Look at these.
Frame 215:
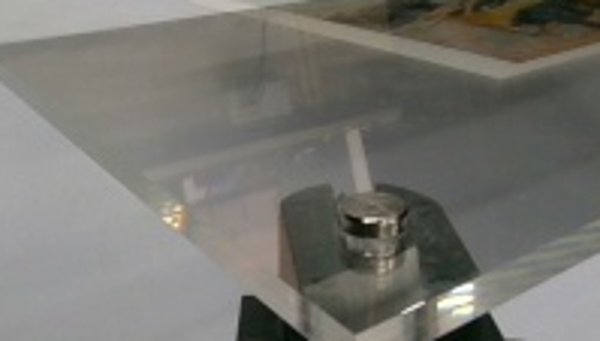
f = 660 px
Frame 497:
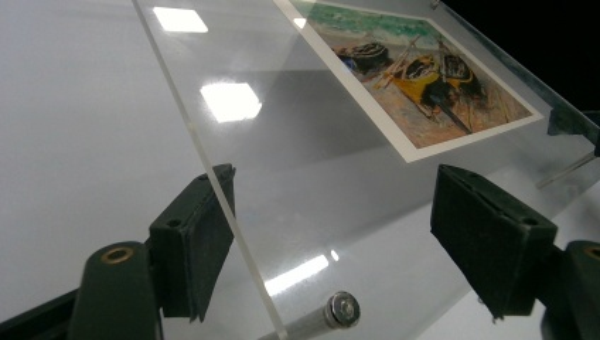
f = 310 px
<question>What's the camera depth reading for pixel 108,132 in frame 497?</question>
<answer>About 14.8 cm.</answer>
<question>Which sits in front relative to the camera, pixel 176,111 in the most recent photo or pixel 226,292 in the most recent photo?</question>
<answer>Pixel 226,292 in the most recent photo.</answer>
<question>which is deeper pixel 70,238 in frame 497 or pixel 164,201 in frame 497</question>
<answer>Pixel 164,201 in frame 497.</answer>
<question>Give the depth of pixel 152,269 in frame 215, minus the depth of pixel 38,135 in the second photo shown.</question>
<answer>4.5 cm.</answer>
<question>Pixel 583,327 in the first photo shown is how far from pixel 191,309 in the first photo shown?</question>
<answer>About 11.6 cm.</answer>
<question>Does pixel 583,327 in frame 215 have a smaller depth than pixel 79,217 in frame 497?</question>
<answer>Nope.</answer>
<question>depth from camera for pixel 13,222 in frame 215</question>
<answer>About 18.3 cm.</answer>
